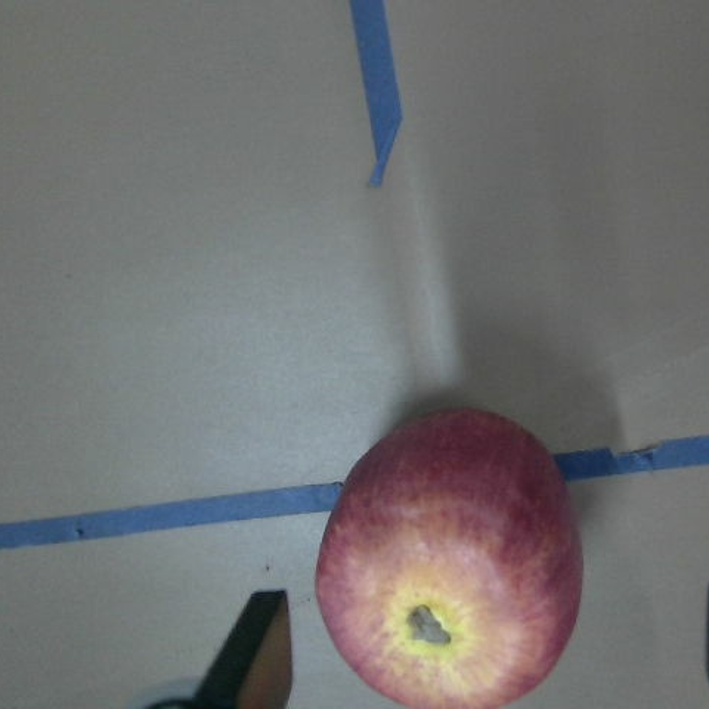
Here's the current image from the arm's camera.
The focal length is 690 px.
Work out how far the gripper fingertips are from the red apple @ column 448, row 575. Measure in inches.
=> 0.5 in
